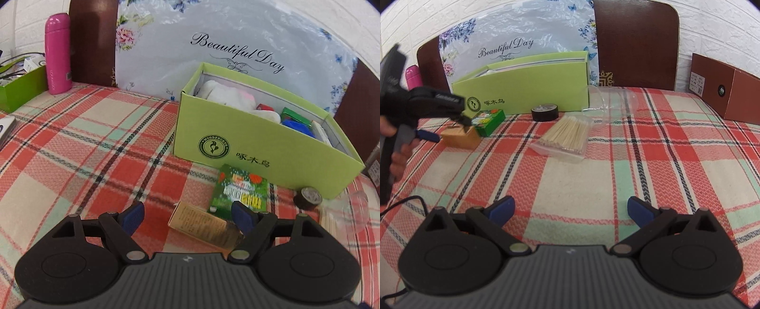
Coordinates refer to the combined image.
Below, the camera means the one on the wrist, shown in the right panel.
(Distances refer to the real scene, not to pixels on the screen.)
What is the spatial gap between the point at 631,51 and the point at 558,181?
360 mm

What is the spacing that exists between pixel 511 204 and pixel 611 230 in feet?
0.280

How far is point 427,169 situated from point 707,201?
0.392 m

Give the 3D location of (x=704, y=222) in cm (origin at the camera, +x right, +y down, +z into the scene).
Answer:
(7.1, 3.6, 6.9)

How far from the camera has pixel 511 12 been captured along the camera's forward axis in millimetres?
322

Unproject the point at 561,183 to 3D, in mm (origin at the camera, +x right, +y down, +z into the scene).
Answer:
(-10, 31, 186)

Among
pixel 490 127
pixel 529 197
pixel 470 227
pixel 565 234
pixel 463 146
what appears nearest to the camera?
pixel 470 227

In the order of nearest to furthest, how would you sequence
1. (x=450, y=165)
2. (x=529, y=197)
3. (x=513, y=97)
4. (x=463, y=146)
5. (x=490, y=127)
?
(x=529, y=197), (x=450, y=165), (x=463, y=146), (x=490, y=127), (x=513, y=97)

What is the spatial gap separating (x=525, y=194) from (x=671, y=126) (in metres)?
0.241

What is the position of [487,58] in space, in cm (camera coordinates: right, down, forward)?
(-23.2, -26.7, 40.4)

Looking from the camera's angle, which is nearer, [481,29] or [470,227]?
[470,227]

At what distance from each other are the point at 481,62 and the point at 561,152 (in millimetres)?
403

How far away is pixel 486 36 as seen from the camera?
1.192 feet

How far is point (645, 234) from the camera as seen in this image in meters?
0.064

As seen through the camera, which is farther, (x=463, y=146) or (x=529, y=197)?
(x=463, y=146)

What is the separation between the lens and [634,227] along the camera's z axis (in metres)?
0.138

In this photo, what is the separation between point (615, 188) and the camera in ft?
0.576

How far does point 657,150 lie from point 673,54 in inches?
12.11

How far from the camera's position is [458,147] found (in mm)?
258

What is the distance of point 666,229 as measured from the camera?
0.070 meters

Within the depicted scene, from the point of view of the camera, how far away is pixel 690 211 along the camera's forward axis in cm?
14.0

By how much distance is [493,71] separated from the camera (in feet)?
1.343
